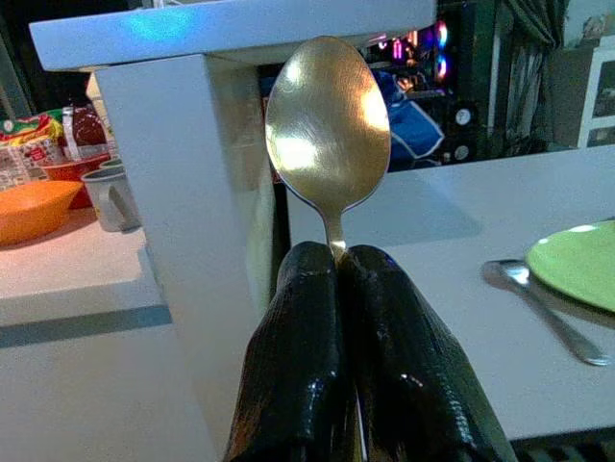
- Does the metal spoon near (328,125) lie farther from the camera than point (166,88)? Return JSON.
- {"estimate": false}
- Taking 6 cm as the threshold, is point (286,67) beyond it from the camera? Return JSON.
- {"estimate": true}
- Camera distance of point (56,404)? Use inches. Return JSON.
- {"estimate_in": 17.7}
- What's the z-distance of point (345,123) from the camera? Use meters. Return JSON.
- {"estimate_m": 0.120}
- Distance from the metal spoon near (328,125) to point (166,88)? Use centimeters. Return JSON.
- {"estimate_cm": 24.4}
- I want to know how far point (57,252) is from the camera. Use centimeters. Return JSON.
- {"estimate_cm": 48.1}
